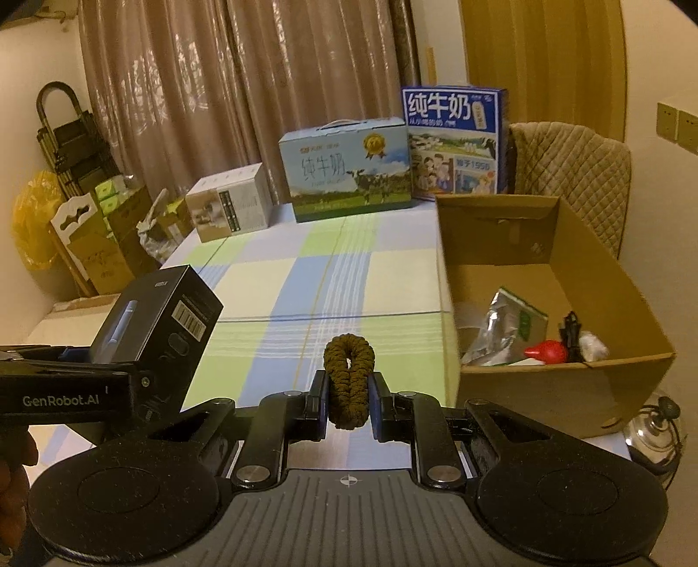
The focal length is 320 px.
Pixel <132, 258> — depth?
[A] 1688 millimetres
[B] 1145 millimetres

[B]

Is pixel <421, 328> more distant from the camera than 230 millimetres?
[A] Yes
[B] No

[A]

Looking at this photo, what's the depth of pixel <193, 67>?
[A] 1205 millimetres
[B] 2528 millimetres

[A]

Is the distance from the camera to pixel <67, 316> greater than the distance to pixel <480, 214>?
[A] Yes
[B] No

[A]

